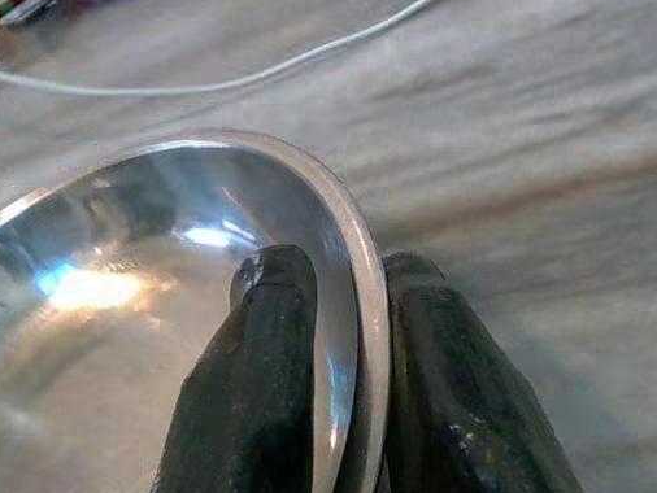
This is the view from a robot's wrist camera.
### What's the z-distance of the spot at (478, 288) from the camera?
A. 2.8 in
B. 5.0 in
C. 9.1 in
B

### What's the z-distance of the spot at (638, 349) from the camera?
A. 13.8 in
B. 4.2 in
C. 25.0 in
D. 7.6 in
B

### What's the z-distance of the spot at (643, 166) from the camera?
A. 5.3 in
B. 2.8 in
A

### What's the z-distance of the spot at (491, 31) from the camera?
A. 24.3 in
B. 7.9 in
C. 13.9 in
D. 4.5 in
B

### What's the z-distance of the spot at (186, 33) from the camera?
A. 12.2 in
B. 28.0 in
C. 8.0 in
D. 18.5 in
A

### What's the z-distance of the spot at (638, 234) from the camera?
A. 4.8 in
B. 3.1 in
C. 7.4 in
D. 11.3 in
A

